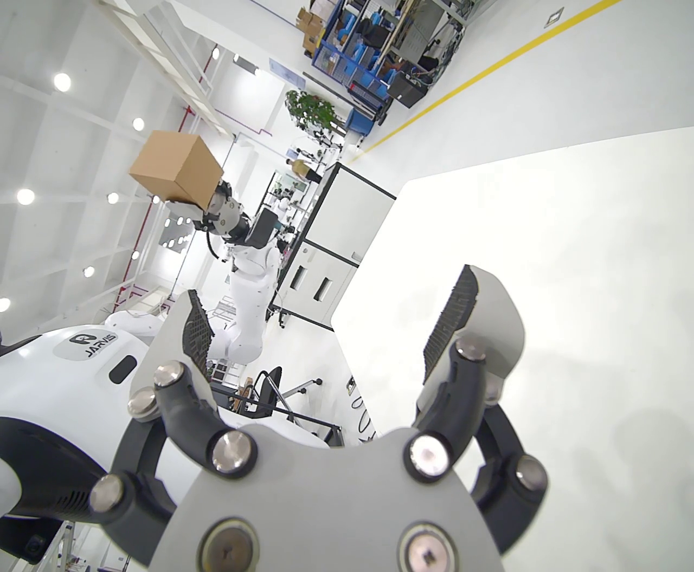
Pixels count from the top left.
**What is the depth value of the carton at (176, 170) (metres)?**
approx. 0.34 metres

**Find the distance between the spot at pixel (309, 94) and the camera. Give it in metres.**
approx. 5.07 metres

**Tell me the distance between the carton at (176, 170) and the spot at pixel (97, 212). Give it in metres.**
approx. 5.55 metres

**From the camera, how far is the spot at pixel (418, 361) (metres)?**
approx. 0.49 metres

**Which of the spot at pixel (600, 199) and the spot at pixel (519, 266) is at the front, depth-wise?**
the spot at pixel (600, 199)

**Work out how far the spot at pixel (97, 212) is from the camera's viewpoint. Give it in metres.**
approx. 4.21 metres

**which is nearer, the spot at pixel (310, 363) or the spot at pixel (73, 179)**
the spot at pixel (310, 363)

